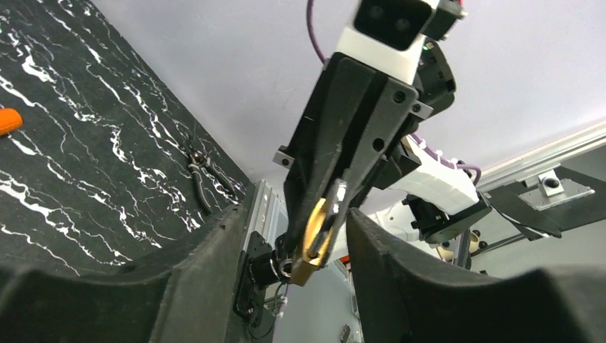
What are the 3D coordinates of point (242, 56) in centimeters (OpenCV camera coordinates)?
(-11.8, -25.3, 66.3)

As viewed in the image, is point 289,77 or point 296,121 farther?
point 296,121

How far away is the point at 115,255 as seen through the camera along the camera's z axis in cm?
40.3

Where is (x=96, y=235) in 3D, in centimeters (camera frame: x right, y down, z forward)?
(-25.8, 7.8, 39.3)

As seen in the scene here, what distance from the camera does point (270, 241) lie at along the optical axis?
74.8cm

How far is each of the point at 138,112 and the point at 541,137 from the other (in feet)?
2.957

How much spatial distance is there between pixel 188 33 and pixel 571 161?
1.063 metres

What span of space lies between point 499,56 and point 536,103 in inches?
6.41

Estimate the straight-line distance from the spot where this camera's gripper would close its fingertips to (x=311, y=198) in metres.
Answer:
0.027

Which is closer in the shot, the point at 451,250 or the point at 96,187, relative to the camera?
the point at 96,187

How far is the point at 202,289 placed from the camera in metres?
0.089

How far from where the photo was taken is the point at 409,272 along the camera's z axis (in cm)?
7.0

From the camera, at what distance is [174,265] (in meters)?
0.077

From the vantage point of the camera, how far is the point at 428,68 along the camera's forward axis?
26.2 cm

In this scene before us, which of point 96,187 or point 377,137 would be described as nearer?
point 377,137

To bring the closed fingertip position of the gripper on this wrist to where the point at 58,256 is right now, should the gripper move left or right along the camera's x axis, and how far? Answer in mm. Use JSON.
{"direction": "left", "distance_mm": 268}

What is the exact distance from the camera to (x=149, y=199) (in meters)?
0.493

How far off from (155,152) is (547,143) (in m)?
0.891

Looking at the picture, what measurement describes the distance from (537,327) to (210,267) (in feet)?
0.271

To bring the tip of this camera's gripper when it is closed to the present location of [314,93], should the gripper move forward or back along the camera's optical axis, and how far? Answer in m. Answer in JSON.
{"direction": "forward", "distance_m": 0.067}

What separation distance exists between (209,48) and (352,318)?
0.859m

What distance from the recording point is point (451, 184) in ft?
1.384

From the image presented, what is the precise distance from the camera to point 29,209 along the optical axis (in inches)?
13.45

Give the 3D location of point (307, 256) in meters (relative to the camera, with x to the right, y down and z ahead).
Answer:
(0.005, 0.041, 0.156)

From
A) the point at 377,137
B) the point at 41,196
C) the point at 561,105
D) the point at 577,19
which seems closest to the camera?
the point at 377,137

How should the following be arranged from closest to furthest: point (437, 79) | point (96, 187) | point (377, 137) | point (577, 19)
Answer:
point (377, 137)
point (437, 79)
point (96, 187)
point (577, 19)

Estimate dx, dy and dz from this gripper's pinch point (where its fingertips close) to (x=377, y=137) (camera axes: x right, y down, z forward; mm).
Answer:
(52, -40, 42)
